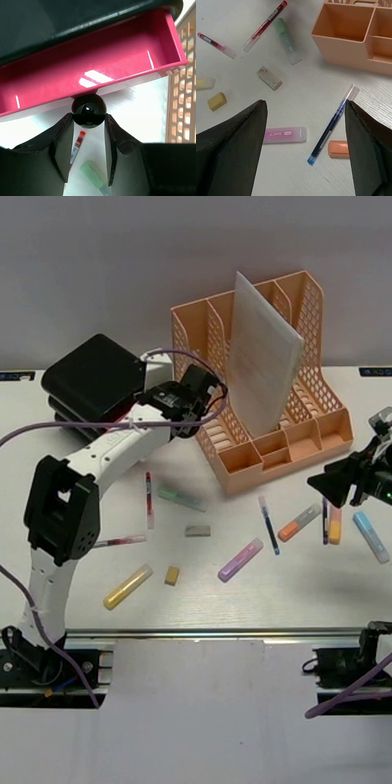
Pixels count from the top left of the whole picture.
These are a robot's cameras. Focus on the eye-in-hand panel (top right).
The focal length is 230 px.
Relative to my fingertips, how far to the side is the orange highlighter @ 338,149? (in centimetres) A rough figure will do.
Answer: Right 4 centimetres.
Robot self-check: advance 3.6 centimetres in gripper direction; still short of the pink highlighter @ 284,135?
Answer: Yes.
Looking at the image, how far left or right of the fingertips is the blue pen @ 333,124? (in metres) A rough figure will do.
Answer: Right 0.03 metres.
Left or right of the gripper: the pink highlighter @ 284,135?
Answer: Left.
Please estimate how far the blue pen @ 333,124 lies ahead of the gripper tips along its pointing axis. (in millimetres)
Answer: 94 millimetres.
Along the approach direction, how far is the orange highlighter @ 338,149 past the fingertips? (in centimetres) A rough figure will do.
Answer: 5 centimetres.
